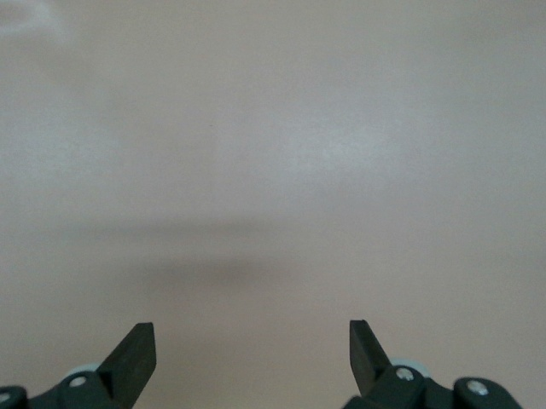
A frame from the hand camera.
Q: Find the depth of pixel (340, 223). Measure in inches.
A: about 24.1in
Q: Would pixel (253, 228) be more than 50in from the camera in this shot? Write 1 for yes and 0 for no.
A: 0
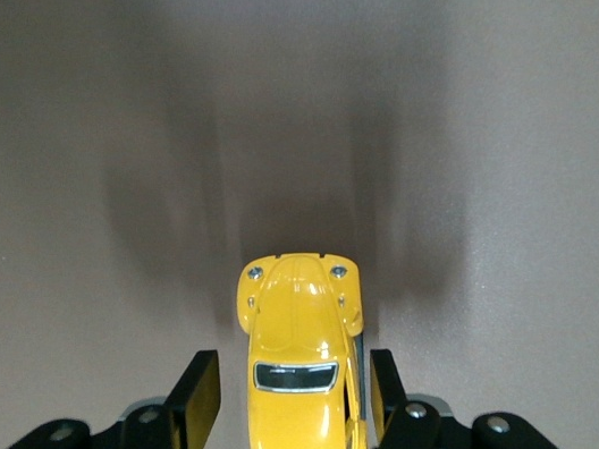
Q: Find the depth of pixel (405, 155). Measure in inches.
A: about 6.6in
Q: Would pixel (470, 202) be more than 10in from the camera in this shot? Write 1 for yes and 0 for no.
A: 0
